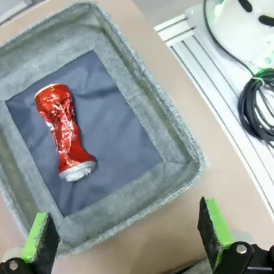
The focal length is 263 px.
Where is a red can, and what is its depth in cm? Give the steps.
Position in the image: (65, 132)
Edge pixels: (48, 86), (81, 177)
Size in pixels = sqrt((81 - 48)**2 + (177 - 86)**2) = 97 px
Actual size ~ 12.7 cm
Depth = focal length * actual size / size in pixels = 263 * 12.7 / 97 = 34.4 cm
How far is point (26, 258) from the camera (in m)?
0.10
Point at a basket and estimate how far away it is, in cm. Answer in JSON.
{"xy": [147, 104], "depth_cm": 36.9}
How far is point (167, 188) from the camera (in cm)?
32.6
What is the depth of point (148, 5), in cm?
136.9
